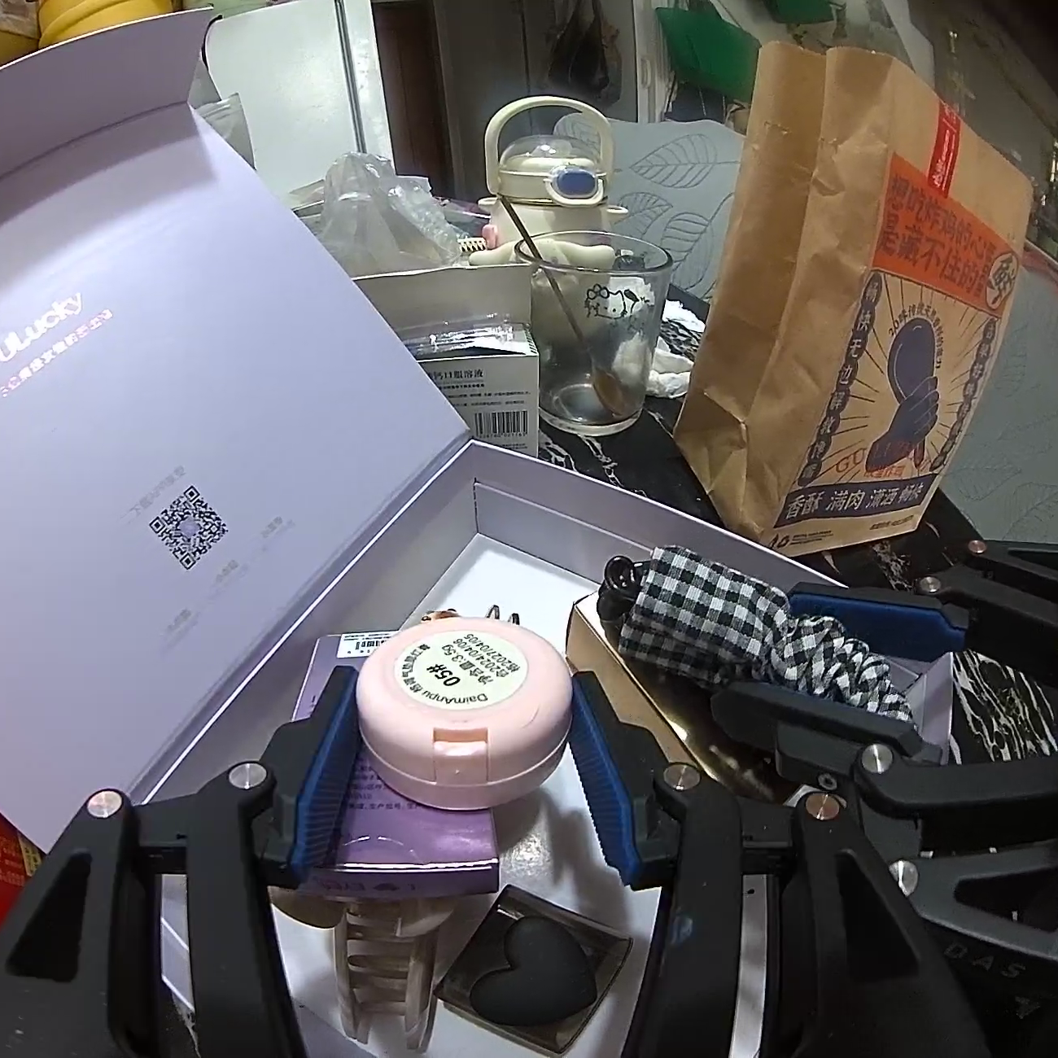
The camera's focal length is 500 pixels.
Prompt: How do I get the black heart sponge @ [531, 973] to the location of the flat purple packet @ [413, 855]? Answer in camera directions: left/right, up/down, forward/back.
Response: Left: 28 mm / up: 53 mm / back: 12 mm.

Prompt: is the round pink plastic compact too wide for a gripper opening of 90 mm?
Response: No.

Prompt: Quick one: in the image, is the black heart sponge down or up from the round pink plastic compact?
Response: Down.

